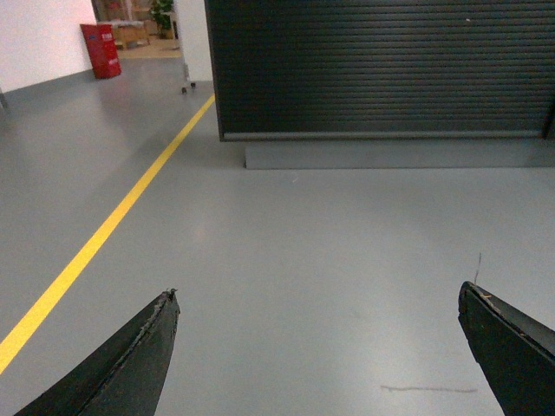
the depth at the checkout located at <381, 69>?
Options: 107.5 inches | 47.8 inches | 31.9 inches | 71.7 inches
47.8 inches
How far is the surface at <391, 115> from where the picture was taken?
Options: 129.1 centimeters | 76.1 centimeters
129.1 centimeters
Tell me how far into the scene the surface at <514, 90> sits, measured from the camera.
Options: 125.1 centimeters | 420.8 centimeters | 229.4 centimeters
125.1 centimeters
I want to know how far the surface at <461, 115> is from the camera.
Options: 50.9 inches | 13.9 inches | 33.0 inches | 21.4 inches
50.9 inches
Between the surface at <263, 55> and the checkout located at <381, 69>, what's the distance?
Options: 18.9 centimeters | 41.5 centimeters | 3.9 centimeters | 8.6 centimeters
41.5 centimeters
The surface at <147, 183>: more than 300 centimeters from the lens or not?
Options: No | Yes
No
